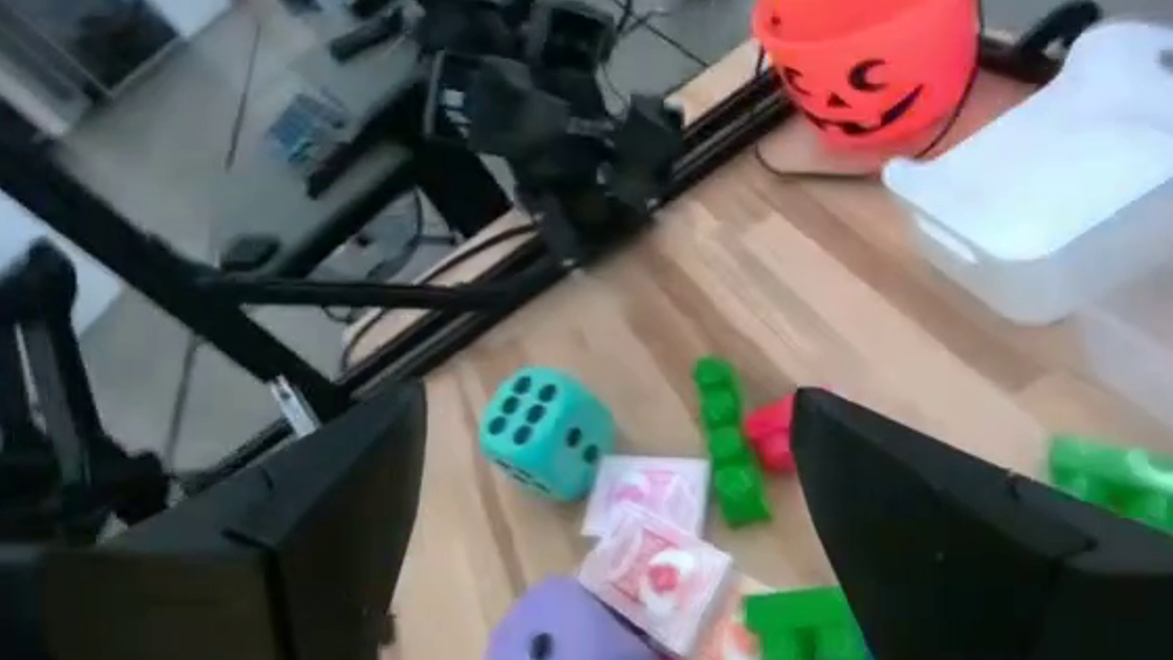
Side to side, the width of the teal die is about 3.9 in.
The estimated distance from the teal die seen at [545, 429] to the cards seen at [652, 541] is 4.4 in.
